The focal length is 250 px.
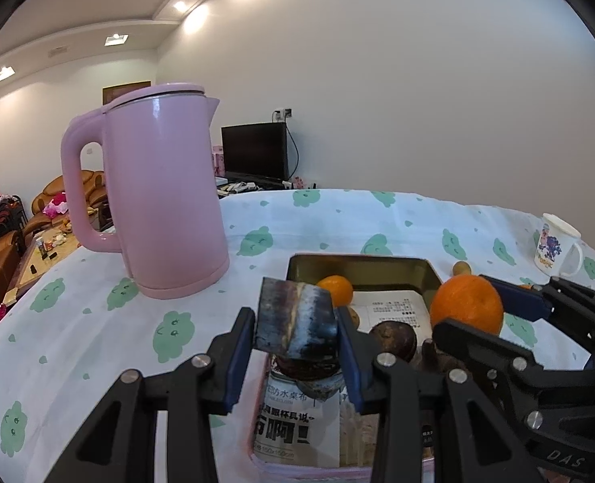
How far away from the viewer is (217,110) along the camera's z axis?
215.9cm

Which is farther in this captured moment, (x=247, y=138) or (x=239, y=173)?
(x=239, y=173)

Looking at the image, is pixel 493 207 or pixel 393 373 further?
pixel 493 207

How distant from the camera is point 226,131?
194.8 cm

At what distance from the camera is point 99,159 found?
8.912ft

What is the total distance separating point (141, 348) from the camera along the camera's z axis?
0.582 ft

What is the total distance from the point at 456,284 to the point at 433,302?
0.053ft

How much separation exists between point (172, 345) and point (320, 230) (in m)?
0.259

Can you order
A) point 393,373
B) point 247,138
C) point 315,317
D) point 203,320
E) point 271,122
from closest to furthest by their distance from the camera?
point 393,373, point 315,317, point 203,320, point 271,122, point 247,138

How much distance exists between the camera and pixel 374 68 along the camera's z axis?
114.6 cm

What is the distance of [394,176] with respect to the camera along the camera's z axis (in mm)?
1346

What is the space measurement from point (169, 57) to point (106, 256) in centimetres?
384.0

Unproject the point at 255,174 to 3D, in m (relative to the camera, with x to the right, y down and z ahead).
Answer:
(-0.333, -0.541, 1.912)

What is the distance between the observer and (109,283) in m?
0.258

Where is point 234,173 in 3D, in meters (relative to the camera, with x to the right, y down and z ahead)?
(-0.553, -0.609, 2.081)

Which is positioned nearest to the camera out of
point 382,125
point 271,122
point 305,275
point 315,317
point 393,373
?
point 393,373

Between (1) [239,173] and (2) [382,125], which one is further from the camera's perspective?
(1) [239,173]

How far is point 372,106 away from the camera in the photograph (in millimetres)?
1266

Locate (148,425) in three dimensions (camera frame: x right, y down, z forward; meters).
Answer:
(-0.047, 0.058, 0.051)

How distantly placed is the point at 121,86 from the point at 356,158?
3870mm

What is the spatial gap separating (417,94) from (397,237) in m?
1.185

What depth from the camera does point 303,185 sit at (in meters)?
1.681

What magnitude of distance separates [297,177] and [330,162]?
27.9 cm
